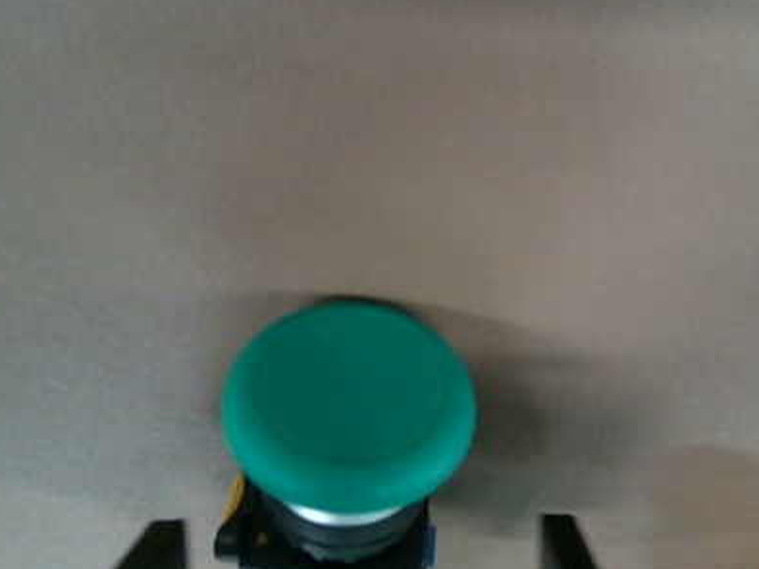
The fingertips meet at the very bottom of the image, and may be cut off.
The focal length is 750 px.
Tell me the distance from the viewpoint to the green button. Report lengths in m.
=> Along the camera's viewing axis, the green button is 0.113 meters out.
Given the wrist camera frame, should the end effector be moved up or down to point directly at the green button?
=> For the jaws to point directly at the green button, the camera frame direction is up.
